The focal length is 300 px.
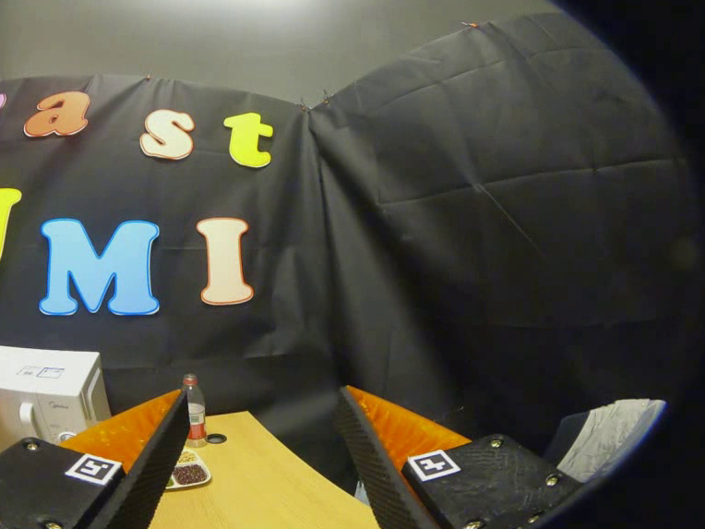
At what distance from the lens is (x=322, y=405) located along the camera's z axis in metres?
0.901

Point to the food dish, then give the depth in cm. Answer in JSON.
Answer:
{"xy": [189, 474], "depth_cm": 36.2}

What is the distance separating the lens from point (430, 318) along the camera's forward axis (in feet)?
2.555

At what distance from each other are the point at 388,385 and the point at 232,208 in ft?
2.559

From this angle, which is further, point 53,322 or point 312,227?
point 312,227

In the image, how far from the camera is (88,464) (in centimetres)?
4.1

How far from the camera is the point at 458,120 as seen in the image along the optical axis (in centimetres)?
66.8

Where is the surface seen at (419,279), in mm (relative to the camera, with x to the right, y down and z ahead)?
(183, 43, 790)

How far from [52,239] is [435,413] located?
118.1cm

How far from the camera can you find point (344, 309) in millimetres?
904

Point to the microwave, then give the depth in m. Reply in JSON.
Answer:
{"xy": [41, 389], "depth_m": 0.215}

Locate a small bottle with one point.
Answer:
(193, 408)

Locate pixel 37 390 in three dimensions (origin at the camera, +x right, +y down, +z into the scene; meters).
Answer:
(-0.440, 0.224, 0.207)

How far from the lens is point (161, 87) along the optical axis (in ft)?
2.419

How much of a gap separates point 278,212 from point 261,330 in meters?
0.448

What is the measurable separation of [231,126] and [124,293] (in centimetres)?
75.1

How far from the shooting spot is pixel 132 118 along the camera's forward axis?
66.0cm

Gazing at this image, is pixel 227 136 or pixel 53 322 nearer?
pixel 53 322

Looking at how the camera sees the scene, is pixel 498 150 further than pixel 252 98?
No

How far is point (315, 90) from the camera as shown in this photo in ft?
4.001

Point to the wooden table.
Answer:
(268, 512)
